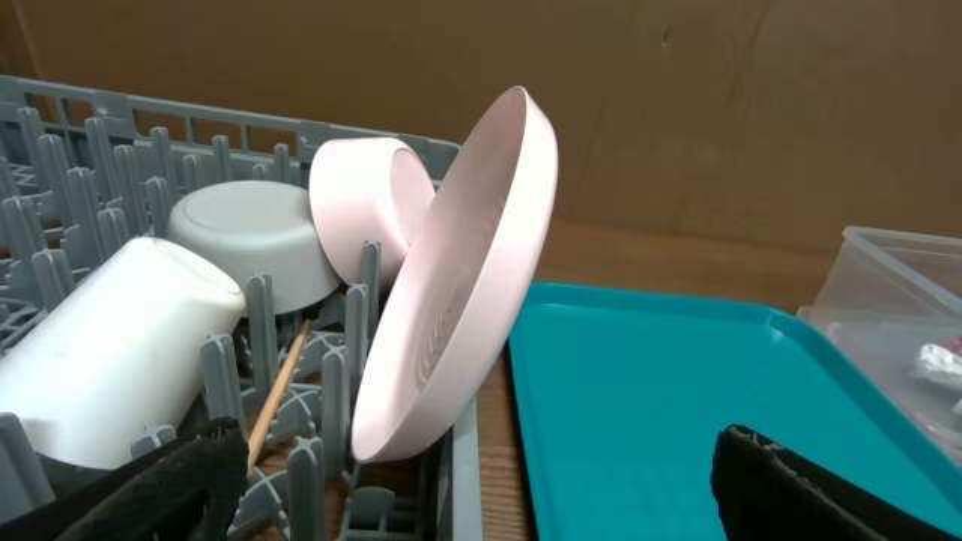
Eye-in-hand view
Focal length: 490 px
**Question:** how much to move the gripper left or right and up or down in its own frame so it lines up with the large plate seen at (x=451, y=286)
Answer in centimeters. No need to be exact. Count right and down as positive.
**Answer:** (-2, 6)

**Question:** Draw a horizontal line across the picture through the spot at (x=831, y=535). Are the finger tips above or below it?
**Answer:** above

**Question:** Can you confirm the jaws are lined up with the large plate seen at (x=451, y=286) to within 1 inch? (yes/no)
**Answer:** no

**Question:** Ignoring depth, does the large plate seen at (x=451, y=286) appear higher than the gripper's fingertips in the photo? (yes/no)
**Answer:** yes

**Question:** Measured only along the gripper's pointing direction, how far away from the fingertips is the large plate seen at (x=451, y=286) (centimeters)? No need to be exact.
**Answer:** 17

